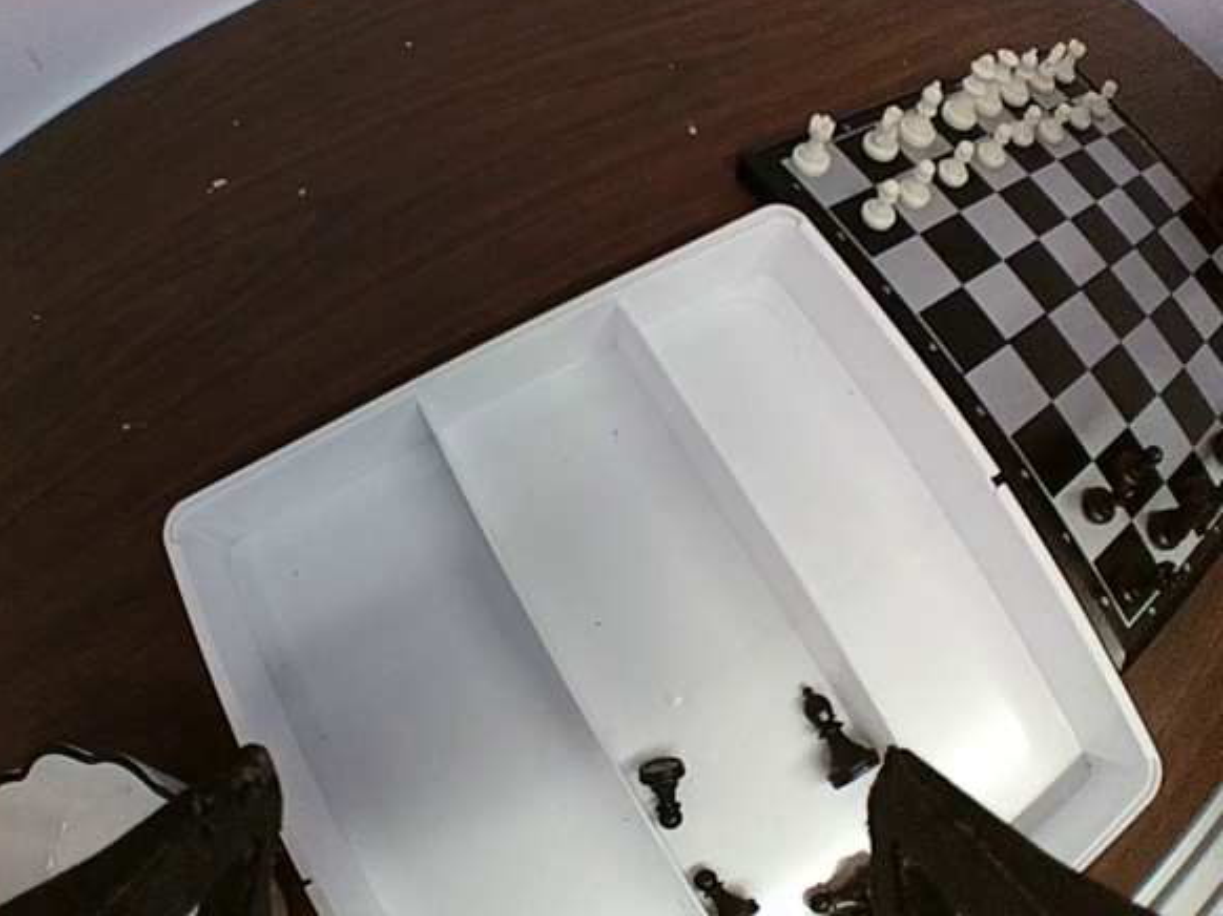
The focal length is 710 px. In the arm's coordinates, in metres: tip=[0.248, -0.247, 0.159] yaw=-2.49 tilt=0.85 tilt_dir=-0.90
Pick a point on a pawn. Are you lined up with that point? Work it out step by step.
Pawn: at (955, 171)
Going straight down, the gripper lands at: (584, 762)
Error right in the picture: about 0.182 m
Error up in the picture: about 0.247 m
Picture right, in the arm's axes = (cos(yaw), sin(yaw)) = (cos(-2.49), sin(-2.49)) = (-0.795, -0.606)
Picture up, in the arm's axes = (-sin(yaw), cos(yaw)) = (0.606, -0.795)
Move = error right * picture right + error up * picture up = 0.182 * (-0.795, -0.606) + 0.247 * (0.606, -0.795) = (0.005, -0.307) m
Goal = tip + move = (0.248, -0.247) + (0.005, -0.307) = (0.253, -0.554) m
Length of the move = sqrt(0.005^2 + (-0.307)^2) = 0.307 m
Lined up (within 0.02 m)? 0.307 >= 0.02, so no
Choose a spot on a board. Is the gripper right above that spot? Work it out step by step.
Board: at (1051, 286)
Going straight down, the gripper lands at: (584, 762)
Error right in the picture: about 0.221 m
Error up in the picture: about 0.186 m
Picture right, in the arm's axes = (cos(yaw), sin(yaw)) = (cos(-2.49), sin(-2.49)) = (-0.795, -0.606)
Picture up, in the arm's axes = (-sin(yaw), cos(yaw)) = (0.606, -0.795)
Move = error right * picture right + error up * picture up = 0.221 * (-0.795, -0.606) + 0.186 * (0.606, -0.795) = (-0.063, -0.282) m
Goal = tip + move = (0.248, -0.247) + (-0.063, -0.282) = (0.185, -0.529) m
Length of the move = sqrt((-0.063)^2 + (-0.282)^2) = 0.289 m
Lined up (within 0.02 m)? 0.289 >= 0.02, so no
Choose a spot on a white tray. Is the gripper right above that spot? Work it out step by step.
White tray: at (698, 494)
Going straight down, the gripper lands at: (584, 762)
Error right in the picture: about 0.042 m
Error up in the picture: about 0.095 m
Picture right, in the arm's axes = (cos(yaw), sin(yaw)) = (cos(-2.49), sin(-2.49)) = (-0.795, -0.606)
Picture up, in the arm's axes = (-sin(yaw), cos(yaw)) = (0.606, -0.795)
Move = error right * picture right + error up * picture up = 0.042 * (-0.795, -0.606) + 0.095 * (0.606, -0.795) = (0.024, -0.101) m
Goal = tip + move = (0.248, -0.247) + (0.024, -0.101) = (0.272, -0.348) m
Length of the move = sqrt(0.024^2 + (-0.101)^2) = 0.104 m
Lined up (within 0.02 m)? 0.104 >= 0.02, so no
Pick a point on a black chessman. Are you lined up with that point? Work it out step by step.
Black chessman: at (852, 759)
Going straight down, the gripper lands at: (584, 762)
Error right in the picture: about 0.091 m
Error up in the picture: about -0.004 m
Picture right, in the arm's axes = (cos(yaw), sin(yaw)) = (cos(-2.49), sin(-2.49)) = (-0.795, -0.606)
Picture up, in the arm's axes = (-sin(yaw), cos(yaw)) = (0.606, -0.795)
Move = error right * picture right + error up * picture up = 0.091 * (-0.795, -0.606) + (-0.004) * (0.606, -0.795) = (-0.075, -0.052) m
Goal = tip + move = (0.248, -0.247) + (-0.075, -0.052) = (0.173, -0.299) m
Length of the move = sqrt((-0.075)^2 + (-0.052)^2) = 0.091 m
Lined up (within 0.02 m)? 0.091 >= 0.02, so no
